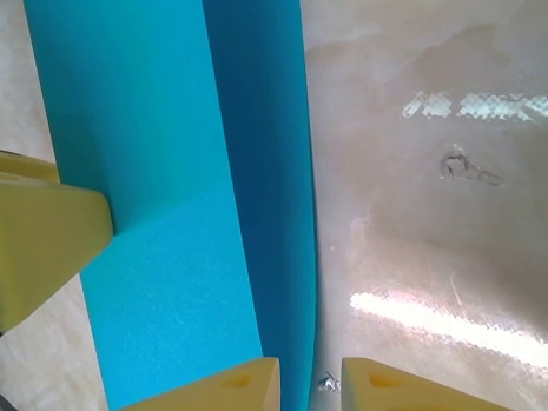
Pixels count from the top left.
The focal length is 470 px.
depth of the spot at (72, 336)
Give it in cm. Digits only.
26.8
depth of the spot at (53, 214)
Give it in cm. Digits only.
11.2
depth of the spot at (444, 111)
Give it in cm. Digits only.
10.4
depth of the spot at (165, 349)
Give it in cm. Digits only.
13.9
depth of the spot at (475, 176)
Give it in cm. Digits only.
10.2
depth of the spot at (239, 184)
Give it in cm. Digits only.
11.7
